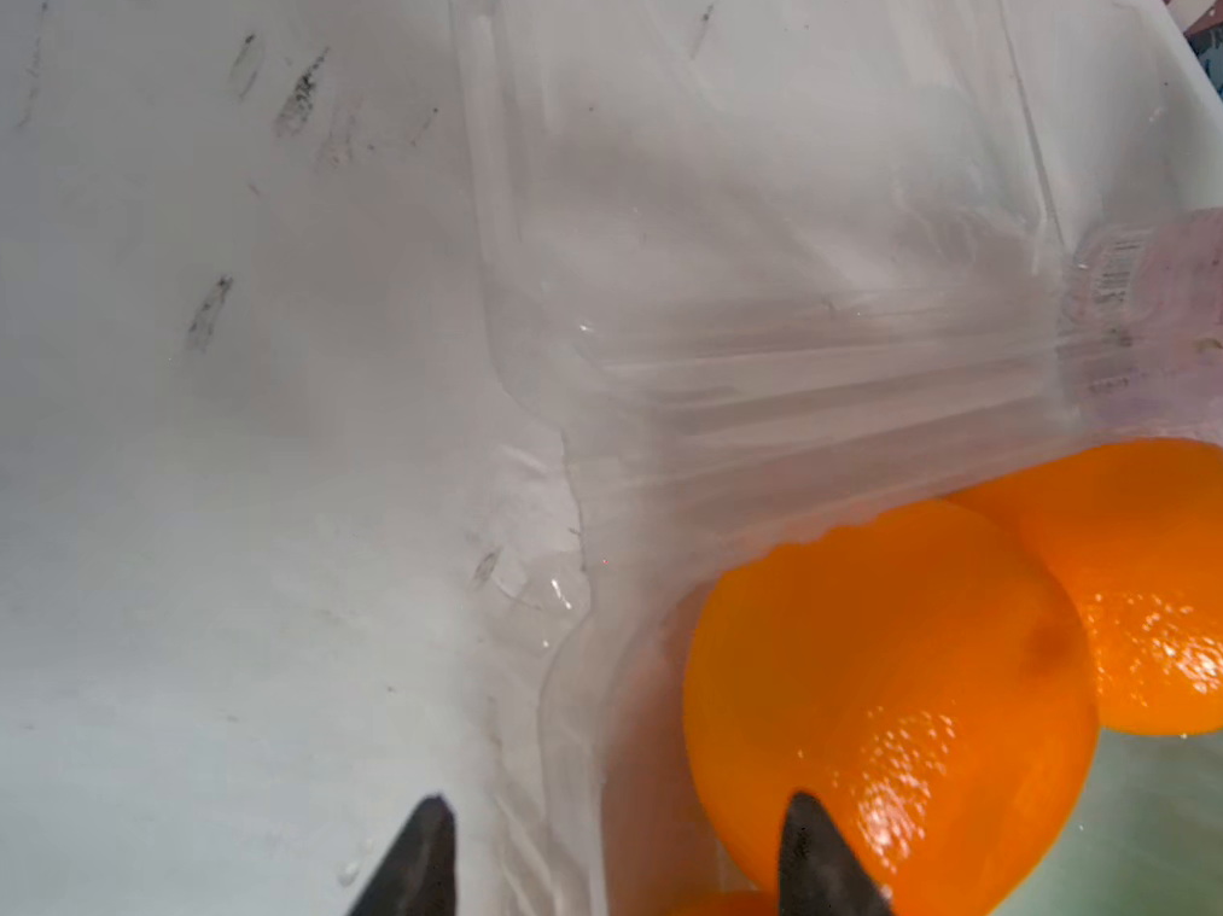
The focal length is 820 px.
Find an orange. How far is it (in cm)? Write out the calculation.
Pixel: (887, 676)
Edges: (699, 795), (1089, 666)
Span in the image = sqrt((1089 - 699)^2 + (795 - 666)^2) = 411 px
True span: about 6.9 cm
Distance from the camera = focal length * true span / span in the image = 820 * 6.9 / 411 = 13.8 cm
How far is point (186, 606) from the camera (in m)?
0.126
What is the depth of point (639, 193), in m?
0.172
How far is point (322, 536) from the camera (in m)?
0.137
